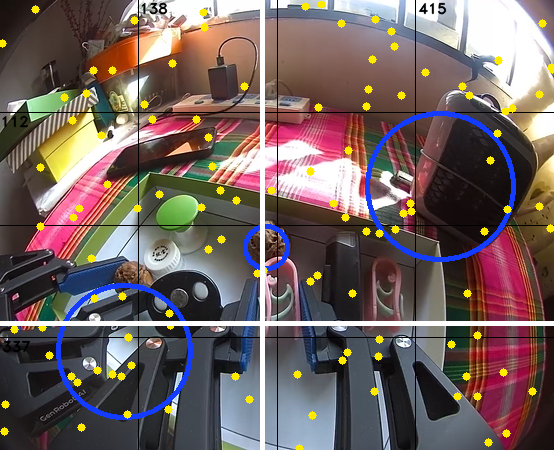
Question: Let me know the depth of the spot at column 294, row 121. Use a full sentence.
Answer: The camera's distance to the spot at column 294, row 121 comes out to 29.1cm.

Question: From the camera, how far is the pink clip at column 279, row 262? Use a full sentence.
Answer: The pink clip at column 279, row 262 lies at roughly 12.3cm from the camera.

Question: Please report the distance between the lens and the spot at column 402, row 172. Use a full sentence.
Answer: Measured from the camera, the spot at column 402, row 172 is 21.5cm away.

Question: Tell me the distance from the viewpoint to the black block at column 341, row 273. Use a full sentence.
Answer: Seen from the camera, the black block at column 341, row 273 lies at a depth of 11.3cm.

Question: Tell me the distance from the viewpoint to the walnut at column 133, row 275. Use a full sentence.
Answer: Relative to the camera, the walnut at column 133, row 275 sits at a depth of 11.2cm.

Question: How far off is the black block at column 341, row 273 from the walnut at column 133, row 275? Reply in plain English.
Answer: Straight-line distance, the walnut at column 133, row 275 to the black block at column 341, row 273: 12.6cm.

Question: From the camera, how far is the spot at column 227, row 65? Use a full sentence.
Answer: From the lens, the spot at column 227, row 65 is about 27.0cm away.

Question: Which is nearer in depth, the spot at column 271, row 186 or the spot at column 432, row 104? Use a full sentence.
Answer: Of the spot at column 432, row 104 and the spot at column 271, row 186, the one nearer the lens is the spot at column 271, row 186.

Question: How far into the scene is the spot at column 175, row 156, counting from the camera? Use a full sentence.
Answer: From the viewpoint of this photo, the spot at column 175, row 156 is 22.6cm away.

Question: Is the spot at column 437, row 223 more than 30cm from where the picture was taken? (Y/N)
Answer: N.

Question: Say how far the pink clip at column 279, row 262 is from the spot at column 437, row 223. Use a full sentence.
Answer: The real-world distance between the pink clip at column 279, row 262 and the spot at column 437, row 223 is approximately 16.1cm.

